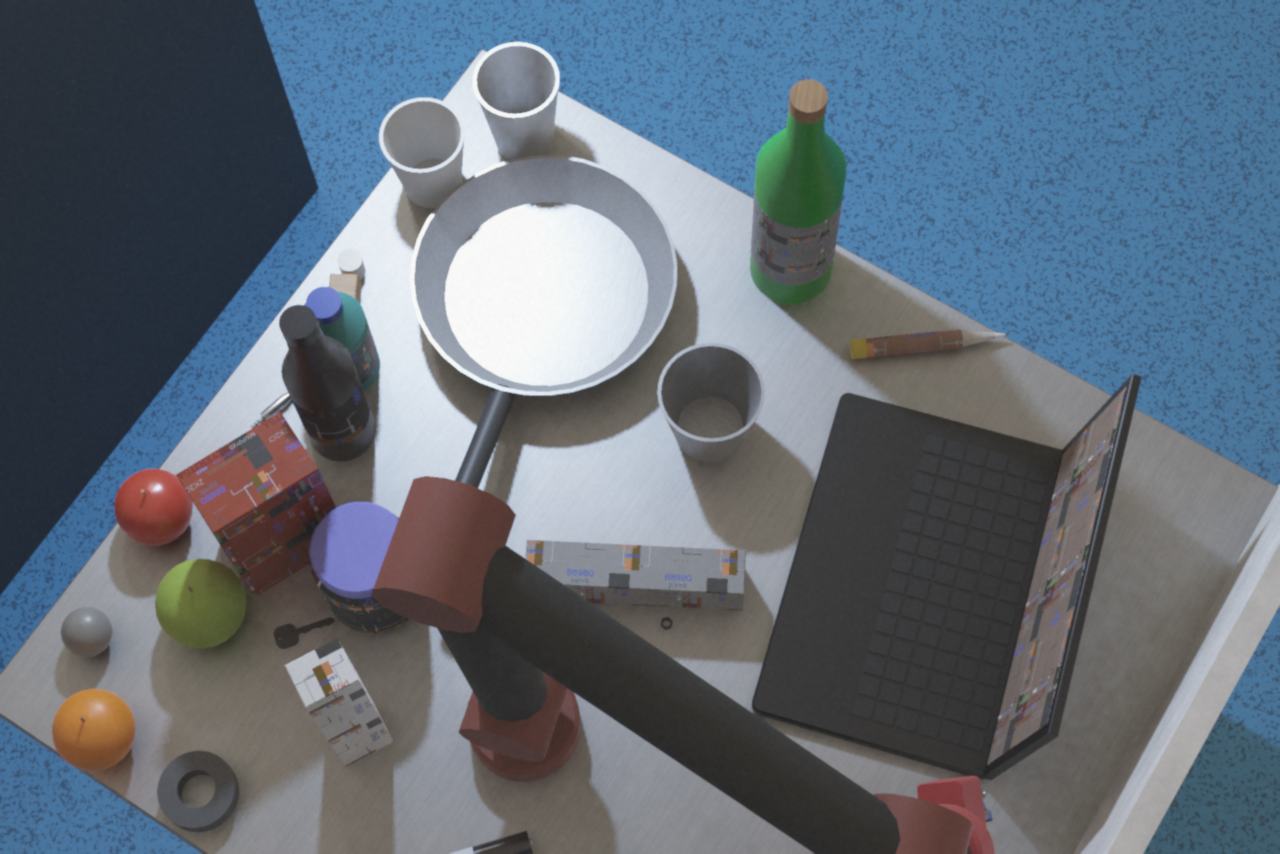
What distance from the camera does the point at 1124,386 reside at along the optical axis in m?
1.662

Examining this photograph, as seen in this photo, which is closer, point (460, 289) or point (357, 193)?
point (460, 289)

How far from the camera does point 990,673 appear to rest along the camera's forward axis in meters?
1.746

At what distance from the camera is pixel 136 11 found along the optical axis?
2.060 meters

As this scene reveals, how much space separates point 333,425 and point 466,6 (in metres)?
1.128

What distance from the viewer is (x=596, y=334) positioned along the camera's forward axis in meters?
1.881

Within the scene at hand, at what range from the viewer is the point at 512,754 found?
167.1 centimetres

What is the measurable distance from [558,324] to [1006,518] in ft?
1.435

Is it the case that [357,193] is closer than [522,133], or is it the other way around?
[522,133]

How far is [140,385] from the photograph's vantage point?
249.3 cm

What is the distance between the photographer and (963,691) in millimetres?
1741

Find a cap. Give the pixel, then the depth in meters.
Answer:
(351, 262), 1.892 meters

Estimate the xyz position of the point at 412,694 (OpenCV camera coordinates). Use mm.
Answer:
(-194, 228, 1763)

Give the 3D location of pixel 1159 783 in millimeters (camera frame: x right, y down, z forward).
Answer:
(350, 240, 1397)

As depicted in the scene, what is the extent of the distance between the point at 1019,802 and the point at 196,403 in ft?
4.059

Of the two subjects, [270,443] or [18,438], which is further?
[18,438]

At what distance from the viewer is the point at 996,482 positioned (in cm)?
181.0

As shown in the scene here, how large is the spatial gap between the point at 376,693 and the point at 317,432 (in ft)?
0.753
